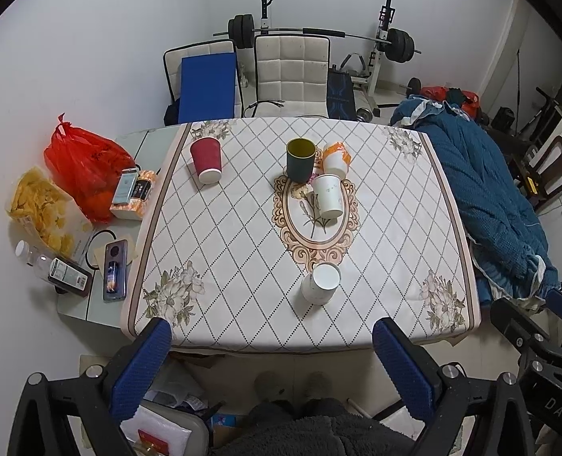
- estimated depth of the dark cup at pixel 301,160: 551 mm
- sensor-to-red cup at pixel 207,160 distance: 598 mm
- pixel 169,256 observed depth: 539 mm
- farther one between pixel 291,328 and the orange-and-white cup at pixel 336,158: The orange-and-white cup at pixel 336,158
- measured depth of the phone at pixel 114,270: 503 mm
